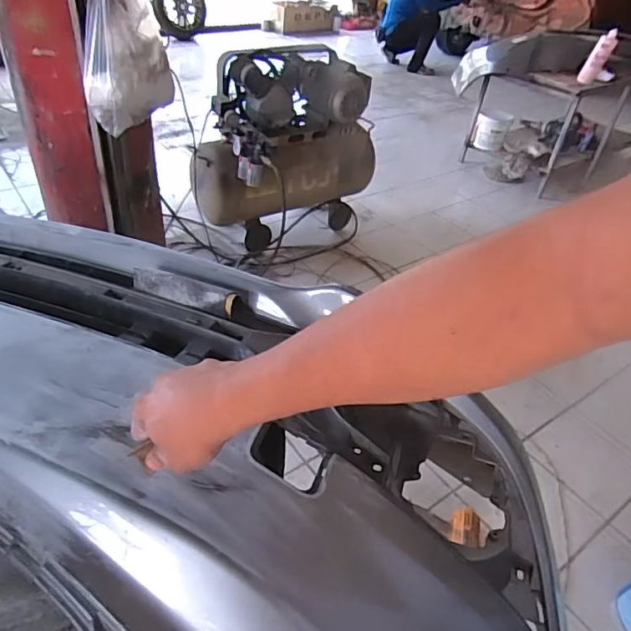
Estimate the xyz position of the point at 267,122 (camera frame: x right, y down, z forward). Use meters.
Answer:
(-0.209, -0.838, 2.210)

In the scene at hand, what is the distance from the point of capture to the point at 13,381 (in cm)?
49.6

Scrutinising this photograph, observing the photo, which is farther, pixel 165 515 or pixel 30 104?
pixel 30 104

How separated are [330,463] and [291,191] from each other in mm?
1993

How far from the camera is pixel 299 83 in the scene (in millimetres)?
2233

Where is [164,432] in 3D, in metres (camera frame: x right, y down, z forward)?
(-0.116, 0.089, 0.384)

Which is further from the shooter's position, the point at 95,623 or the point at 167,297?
the point at 167,297

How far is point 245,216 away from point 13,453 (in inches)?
76.58

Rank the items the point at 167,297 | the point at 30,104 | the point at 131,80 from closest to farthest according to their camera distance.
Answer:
the point at 167,297 → the point at 131,80 → the point at 30,104

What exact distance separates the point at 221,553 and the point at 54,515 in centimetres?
14.5

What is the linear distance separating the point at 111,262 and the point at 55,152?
96.0 cm

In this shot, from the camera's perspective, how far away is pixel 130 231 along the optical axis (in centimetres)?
168.9

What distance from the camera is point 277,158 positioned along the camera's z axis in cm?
216.6

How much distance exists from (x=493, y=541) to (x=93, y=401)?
0.48 meters

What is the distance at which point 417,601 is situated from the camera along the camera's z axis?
460mm

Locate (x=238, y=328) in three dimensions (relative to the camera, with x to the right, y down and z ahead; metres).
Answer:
(-0.096, 0.017, 0.629)

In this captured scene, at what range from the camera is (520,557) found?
62.6 cm

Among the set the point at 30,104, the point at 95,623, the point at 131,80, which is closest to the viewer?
the point at 95,623

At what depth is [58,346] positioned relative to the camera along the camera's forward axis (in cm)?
53.9

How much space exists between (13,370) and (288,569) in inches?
13.26

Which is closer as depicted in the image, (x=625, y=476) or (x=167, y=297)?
(x=167, y=297)

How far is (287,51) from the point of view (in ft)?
7.20

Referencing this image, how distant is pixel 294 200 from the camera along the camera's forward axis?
96.28 inches
